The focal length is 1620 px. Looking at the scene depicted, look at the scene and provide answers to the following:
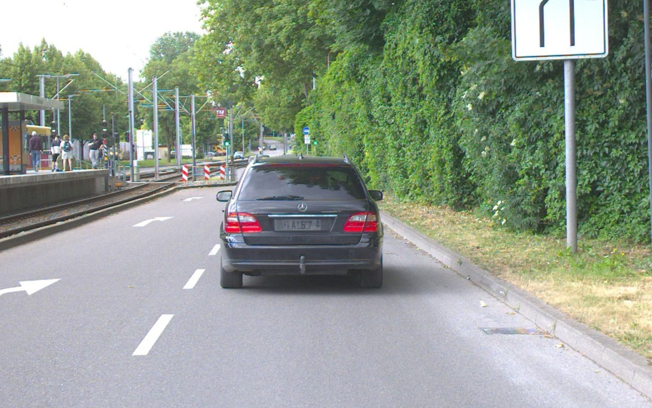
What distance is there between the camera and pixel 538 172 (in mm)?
24410

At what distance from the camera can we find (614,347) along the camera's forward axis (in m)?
11.5

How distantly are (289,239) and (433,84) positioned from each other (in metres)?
19.5

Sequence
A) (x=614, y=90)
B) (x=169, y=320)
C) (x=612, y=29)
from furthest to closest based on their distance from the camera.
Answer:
(x=614, y=90) → (x=612, y=29) → (x=169, y=320)

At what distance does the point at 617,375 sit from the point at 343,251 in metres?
5.93

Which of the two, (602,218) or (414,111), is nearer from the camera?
(602,218)

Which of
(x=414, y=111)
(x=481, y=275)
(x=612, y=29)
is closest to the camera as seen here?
(x=481, y=275)

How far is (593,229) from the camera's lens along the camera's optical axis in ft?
76.5

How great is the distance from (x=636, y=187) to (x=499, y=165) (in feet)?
13.3

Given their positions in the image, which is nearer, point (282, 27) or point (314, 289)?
point (314, 289)

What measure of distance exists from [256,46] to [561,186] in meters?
52.8

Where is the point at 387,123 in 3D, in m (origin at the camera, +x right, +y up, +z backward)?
(1.91, 2.49, -50.22)

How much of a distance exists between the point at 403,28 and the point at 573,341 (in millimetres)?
23519

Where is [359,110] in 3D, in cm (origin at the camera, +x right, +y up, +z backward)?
(116, 321, -5594)

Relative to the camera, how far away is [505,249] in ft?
72.8

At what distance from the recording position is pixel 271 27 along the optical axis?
72340 millimetres

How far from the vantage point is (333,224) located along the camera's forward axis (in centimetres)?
1653

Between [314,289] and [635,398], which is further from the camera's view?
[314,289]

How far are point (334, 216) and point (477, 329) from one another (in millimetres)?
2807

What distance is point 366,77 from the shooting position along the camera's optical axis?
166 feet

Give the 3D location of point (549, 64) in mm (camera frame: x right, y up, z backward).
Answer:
(3281, 2028, -23712)

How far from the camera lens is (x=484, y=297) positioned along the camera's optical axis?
17089mm

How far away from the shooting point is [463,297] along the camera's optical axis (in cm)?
1708
